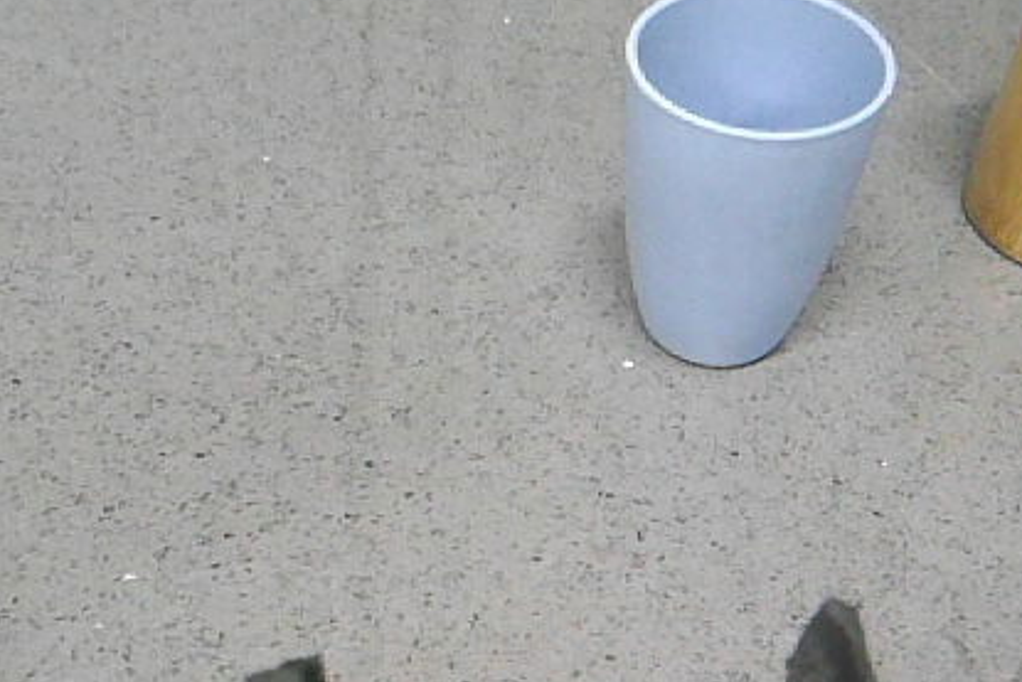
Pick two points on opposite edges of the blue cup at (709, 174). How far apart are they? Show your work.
Real span ≈ 6.9 cm
Endpoints: (626, 174), (860, 174)
Span in the image = 860 − 626 = 234 px
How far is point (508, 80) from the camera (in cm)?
52.2
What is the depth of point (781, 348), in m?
0.43
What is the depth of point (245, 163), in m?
0.48
